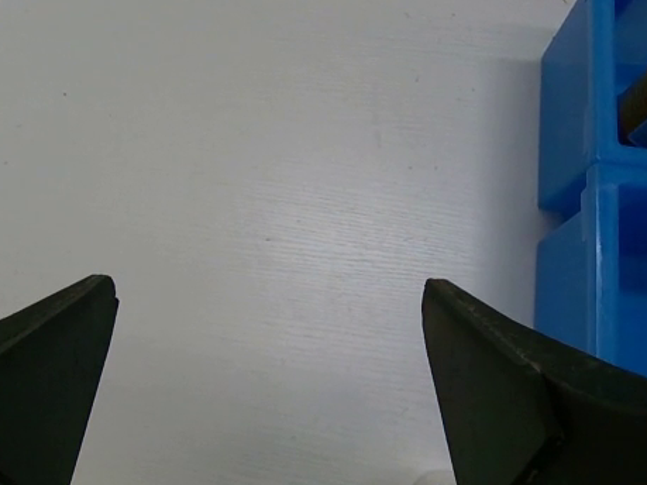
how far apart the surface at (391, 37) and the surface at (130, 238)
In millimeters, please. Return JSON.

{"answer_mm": 256}

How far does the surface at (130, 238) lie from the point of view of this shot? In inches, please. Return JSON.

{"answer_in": 15.5}

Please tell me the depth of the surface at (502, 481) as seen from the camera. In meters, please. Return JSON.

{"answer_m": 0.097}

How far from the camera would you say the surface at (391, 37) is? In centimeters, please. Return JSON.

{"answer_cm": 44.0}

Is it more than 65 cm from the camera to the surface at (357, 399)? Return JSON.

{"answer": false}

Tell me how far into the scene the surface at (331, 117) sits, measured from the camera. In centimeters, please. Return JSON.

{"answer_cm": 42.1}

